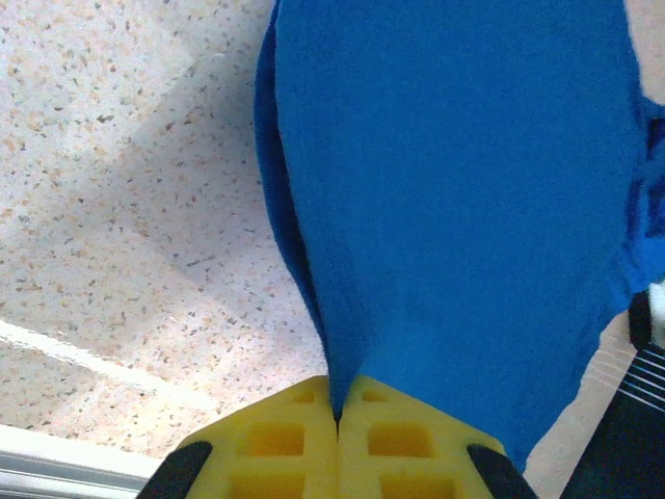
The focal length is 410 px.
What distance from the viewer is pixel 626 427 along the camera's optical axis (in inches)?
28.77

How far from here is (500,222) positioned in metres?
0.331

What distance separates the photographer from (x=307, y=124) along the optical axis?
0.204 metres

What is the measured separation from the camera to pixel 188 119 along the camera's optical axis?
18.8 centimetres

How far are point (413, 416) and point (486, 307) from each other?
30.3 cm

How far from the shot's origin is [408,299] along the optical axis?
0.287 meters

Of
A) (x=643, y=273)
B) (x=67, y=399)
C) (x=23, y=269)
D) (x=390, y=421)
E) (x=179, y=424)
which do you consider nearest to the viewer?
(x=390, y=421)

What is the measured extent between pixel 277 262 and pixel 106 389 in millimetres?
108

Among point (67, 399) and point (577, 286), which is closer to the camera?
point (67, 399)

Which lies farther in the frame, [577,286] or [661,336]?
[661,336]

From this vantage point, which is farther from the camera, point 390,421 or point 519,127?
point 519,127

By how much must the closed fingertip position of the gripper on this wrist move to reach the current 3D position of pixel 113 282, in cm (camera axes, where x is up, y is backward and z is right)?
(1.9, -9.5, -10.3)

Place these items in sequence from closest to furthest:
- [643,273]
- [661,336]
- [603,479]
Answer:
[643,273]
[661,336]
[603,479]

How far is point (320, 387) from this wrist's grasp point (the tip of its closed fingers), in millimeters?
12

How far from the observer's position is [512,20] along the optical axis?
28.0 centimetres

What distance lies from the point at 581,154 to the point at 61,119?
41.2 cm

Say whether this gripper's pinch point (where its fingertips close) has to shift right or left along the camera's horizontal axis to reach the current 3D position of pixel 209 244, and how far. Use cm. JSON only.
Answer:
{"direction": "left", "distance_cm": 6.5}

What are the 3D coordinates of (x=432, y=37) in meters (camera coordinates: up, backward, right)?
(0.127, -0.242, 0.060)

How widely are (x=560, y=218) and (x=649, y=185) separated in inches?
7.07

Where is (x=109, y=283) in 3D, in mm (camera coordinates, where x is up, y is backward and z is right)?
(-16, -187, -104)

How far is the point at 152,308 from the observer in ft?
0.662

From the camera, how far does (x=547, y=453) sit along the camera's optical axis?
60.7cm

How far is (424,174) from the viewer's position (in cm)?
26.7

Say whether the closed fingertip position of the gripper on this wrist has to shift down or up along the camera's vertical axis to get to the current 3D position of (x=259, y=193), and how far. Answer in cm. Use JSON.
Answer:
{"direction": "up", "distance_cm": 6.4}

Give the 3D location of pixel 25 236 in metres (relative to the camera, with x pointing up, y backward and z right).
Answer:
(0.005, -0.163, -0.125)

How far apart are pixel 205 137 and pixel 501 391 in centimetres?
36.5

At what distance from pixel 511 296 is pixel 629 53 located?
0.267 metres
